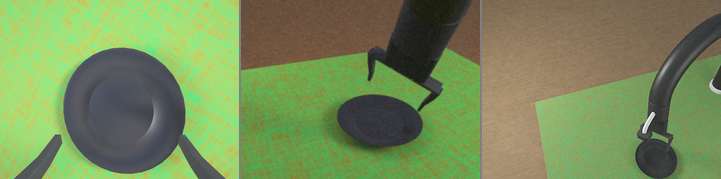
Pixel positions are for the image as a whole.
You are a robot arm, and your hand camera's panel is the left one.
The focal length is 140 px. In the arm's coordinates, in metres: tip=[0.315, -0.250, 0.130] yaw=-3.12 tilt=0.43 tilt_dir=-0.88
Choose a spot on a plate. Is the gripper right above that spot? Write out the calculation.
Plate: pixel (124, 110)
Going straight down, the gripper lands at: (135, 117)
Error right in the image: about -0.016 m
Error up in the image: about 0.008 m
Image right, in the arm's axes = (cos(yaw), sin(yaw)) = (cos(-3.12), sin(-3.12)) = (-1.000, -0.022)
Image up, in the arm's axes = (-sin(yaw), cos(yaw)) = (0.022, -1.000)
Move = error right * image right + error up * image up = -0.016 * (-1.000, -0.022) + 0.008 * (0.022, -1.000) = (0.016, -0.008) m
Target = tip + move = (0.315, -0.250) + (0.016, -0.008) = (0.331, -0.258) m
Distance to move = sqrt(0.016^2 + (-0.008)^2) = 0.018 m
Lined up (within 0.02 m)? 0.018 < 0.02, so yes
